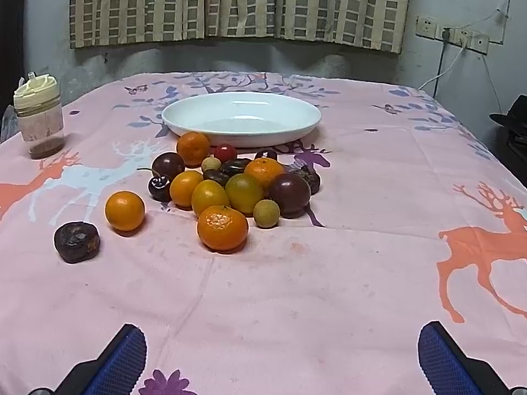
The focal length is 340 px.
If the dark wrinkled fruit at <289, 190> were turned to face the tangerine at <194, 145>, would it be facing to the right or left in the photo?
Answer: left
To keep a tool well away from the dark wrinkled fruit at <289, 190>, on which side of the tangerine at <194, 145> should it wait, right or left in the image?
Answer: left
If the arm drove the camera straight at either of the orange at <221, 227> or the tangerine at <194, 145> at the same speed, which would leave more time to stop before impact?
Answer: the tangerine
